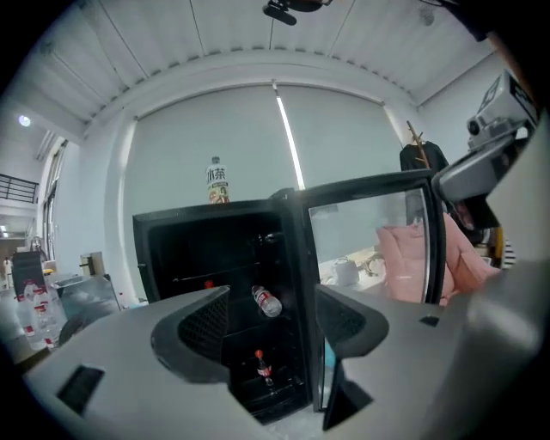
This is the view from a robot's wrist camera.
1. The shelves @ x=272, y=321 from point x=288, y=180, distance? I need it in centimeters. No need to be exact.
As the crow flies, the shelves @ x=272, y=321 to point x=288, y=180 is 98 cm.
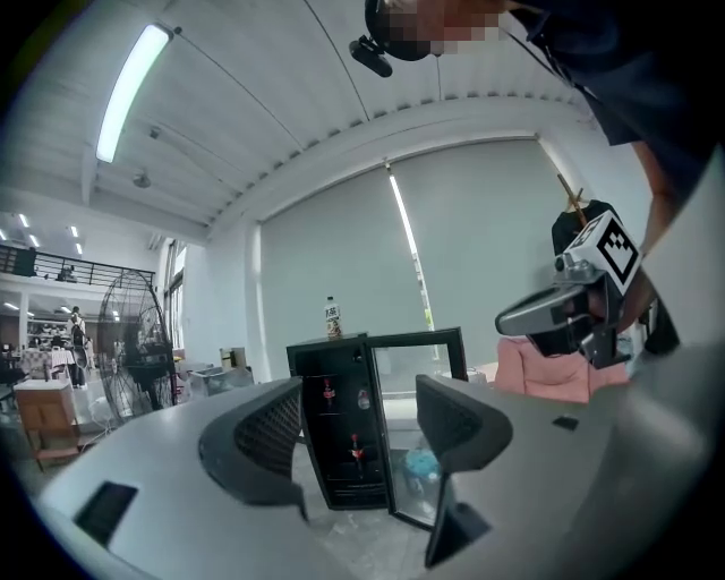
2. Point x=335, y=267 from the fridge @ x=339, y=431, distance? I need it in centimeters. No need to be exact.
As the crow flies, point x=335, y=267 to the fridge @ x=339, y=431 is 131 cm.
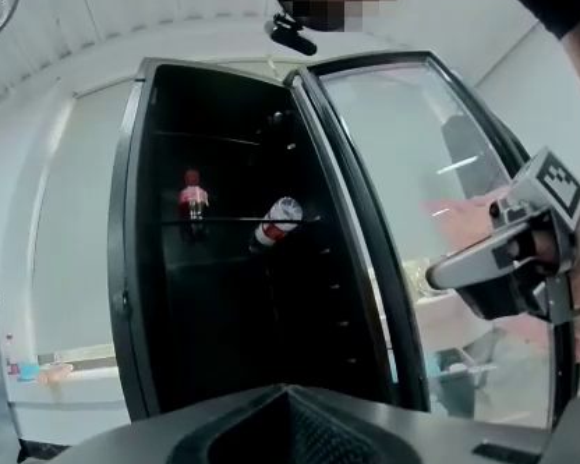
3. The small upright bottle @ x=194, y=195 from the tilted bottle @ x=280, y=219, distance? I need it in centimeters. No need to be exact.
As the crow flies, the small upright bottle @ x=194, y=195 to the tilted bottle @ x=280, y=219 is 18 cm.
